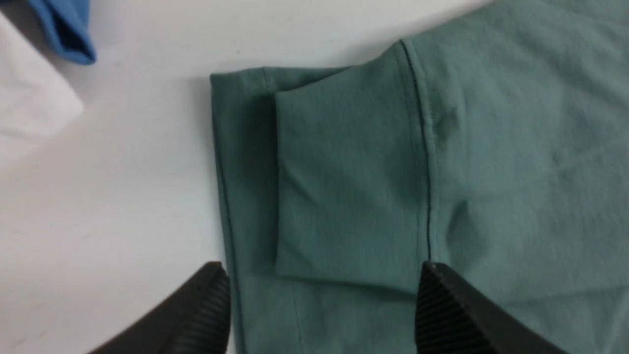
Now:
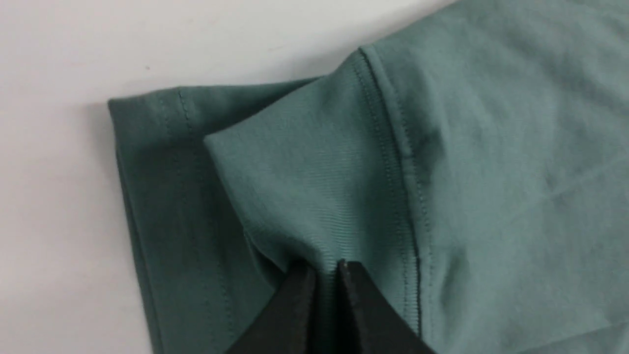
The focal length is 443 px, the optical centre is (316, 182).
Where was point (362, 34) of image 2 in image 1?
[403, 31]
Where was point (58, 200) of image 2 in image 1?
[167, 149]
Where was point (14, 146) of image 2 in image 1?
[135, 107]
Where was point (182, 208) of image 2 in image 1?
[259, 160]
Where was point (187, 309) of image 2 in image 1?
[260, 238]
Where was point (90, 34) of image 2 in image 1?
[195, 24]
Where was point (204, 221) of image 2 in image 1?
[276, 170]
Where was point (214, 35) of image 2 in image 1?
[288, 28]
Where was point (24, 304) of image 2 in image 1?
[137, 227]
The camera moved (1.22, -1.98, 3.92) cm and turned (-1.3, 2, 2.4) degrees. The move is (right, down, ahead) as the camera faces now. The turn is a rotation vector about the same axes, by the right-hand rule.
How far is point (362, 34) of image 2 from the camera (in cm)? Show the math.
Same point in image 1: (403, 31)
Lens distortion: small
Corrected for the turn = (403, 31) rotated by (1.3, -2, -2.4) degrees = (381, 17)
Shift in x = 381 − 362 = 19 px
Pixels from centre = 381 − 316 = 65 px
Depth = (focal length × move right − pixels from centre × move ahead) / shift = (443 × 1.22 − 65 × 3.92) / 19 = (540.46 − 254.8) / 19 = 285.66 / 19 = 15.0 cm
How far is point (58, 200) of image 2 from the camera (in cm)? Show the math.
Same point in image 1: (167, 149)
Lens distortion: small
Corrected for the turn = (167, 149) rotated by (1.3, -2, -2.4) degrees = (148, 145)
Shift in x = 148 − 58 = 90 px
Pixels from centre = 148 − 316 = -168 px
Depth = (focal length × move right − pixels from centre × move ahead) / shift = (443 × 1.22 − (-168) × 3.92) / 90 = (540.46 − (-658.56)) / 90 = 1199.02 / 90 = 13.3 cm
